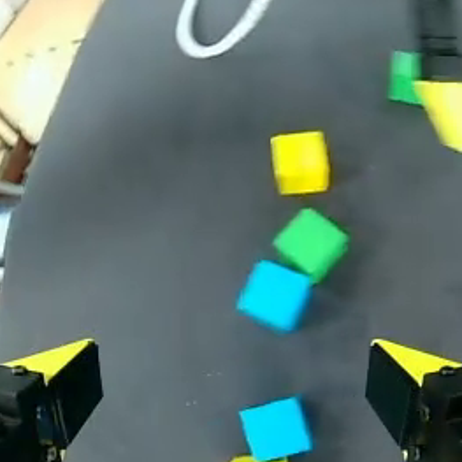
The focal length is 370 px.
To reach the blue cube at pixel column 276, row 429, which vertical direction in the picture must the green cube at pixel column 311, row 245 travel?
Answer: down
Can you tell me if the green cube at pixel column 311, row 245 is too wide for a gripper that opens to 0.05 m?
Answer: no
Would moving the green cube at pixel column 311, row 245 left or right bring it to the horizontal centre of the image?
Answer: left
